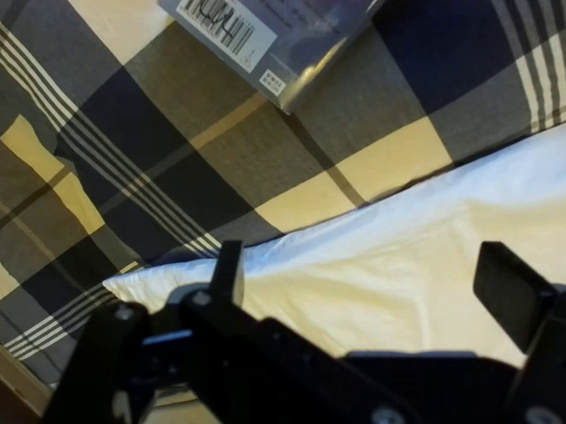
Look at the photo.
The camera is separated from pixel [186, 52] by 30.1 cm.
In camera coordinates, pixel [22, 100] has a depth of 37.1 cm.
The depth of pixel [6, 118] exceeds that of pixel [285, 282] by 13.5 cm.
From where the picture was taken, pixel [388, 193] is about 34.7 cm away.
